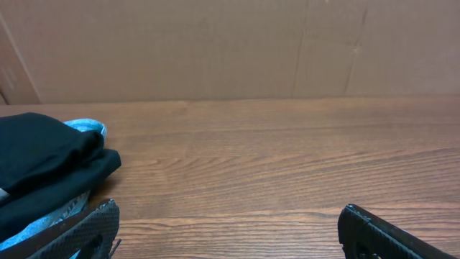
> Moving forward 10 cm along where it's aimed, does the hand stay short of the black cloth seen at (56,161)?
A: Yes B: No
A: Yes
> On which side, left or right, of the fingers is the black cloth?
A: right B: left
B: left
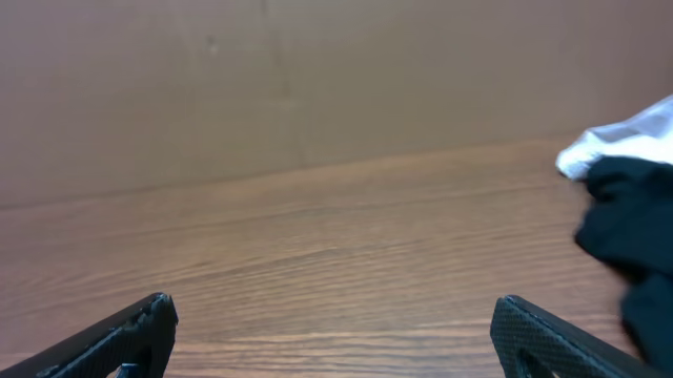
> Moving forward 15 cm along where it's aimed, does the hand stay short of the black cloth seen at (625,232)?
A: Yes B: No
A: Yes
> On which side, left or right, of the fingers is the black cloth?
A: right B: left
A: right
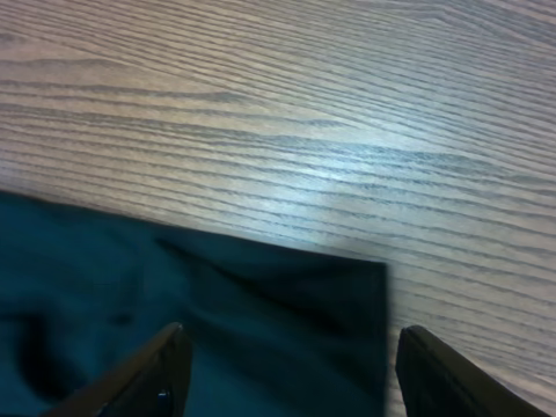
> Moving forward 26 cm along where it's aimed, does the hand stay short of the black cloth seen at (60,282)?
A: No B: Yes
A: No
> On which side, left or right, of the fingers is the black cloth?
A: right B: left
B: left
